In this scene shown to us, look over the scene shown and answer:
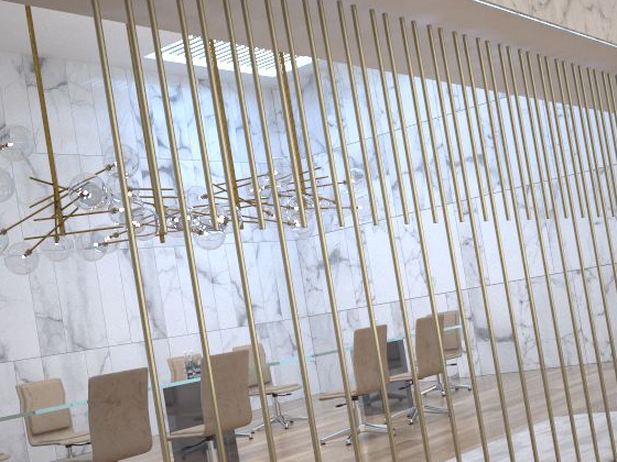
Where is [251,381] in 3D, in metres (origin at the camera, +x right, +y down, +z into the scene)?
(-0.65, 1.74, 11.29)

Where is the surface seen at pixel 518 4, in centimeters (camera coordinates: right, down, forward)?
(108, -116, 502)

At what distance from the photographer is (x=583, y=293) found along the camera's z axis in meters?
12.7

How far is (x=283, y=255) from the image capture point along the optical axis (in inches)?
145

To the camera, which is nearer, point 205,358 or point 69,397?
point 205,358

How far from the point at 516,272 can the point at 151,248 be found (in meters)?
5.00

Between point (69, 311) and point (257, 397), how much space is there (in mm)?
3422

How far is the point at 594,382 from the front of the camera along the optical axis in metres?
10.2

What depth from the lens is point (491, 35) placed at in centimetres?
539

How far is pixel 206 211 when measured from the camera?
29.7ft

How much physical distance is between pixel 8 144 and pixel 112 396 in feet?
7.50

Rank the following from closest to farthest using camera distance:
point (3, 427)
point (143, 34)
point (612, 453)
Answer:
1. point (612, 453)
2. point (3, 427)
3. point (143, 34)

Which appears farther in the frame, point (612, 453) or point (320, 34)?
point (612, 453)

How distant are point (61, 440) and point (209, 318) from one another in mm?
5370

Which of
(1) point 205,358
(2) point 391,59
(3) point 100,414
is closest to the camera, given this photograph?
(1) point 205,358

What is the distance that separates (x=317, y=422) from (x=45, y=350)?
348cm

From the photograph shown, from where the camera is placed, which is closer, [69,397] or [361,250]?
[361,250]

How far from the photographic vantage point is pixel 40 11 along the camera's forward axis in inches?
438

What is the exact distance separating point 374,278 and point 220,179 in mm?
2740

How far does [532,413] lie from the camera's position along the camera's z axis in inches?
336

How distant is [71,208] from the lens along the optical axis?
12.6 m

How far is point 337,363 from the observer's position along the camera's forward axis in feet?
50.3

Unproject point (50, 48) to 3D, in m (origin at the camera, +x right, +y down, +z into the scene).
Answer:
(-3.18, -2.24, 12.44)
